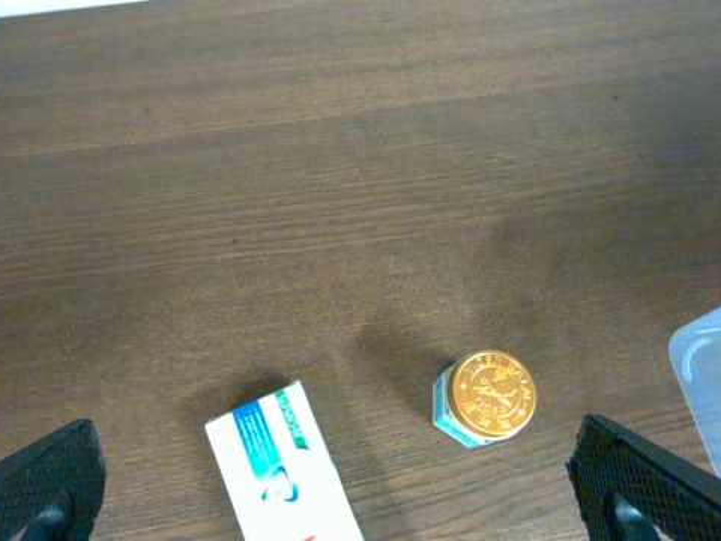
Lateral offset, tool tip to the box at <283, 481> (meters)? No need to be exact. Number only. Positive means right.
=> -0.03
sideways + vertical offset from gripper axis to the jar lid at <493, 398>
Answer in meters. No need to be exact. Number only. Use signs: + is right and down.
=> 0.07, 0.08
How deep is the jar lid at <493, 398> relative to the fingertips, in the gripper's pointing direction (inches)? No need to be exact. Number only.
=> 4
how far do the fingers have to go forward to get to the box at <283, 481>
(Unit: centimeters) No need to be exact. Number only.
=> 9
